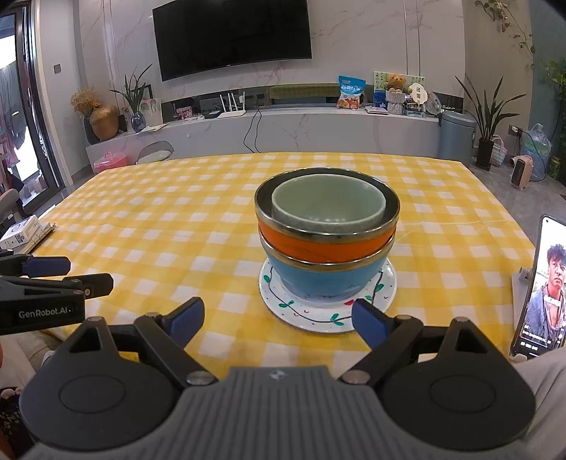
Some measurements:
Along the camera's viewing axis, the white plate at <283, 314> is 25.5 cm out.
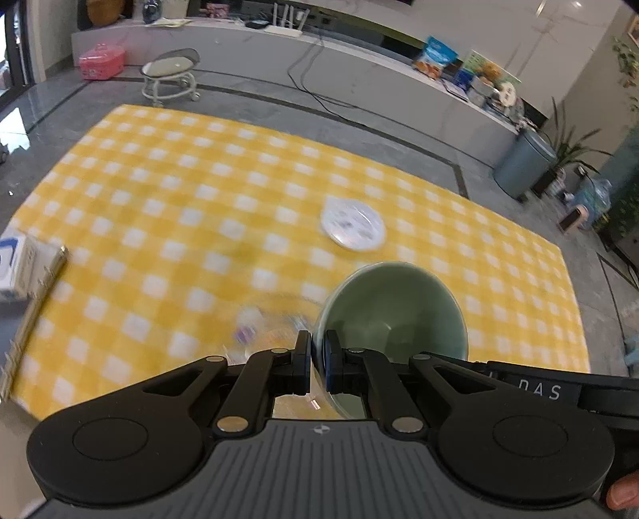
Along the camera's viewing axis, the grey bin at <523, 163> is 129.7 cm out.
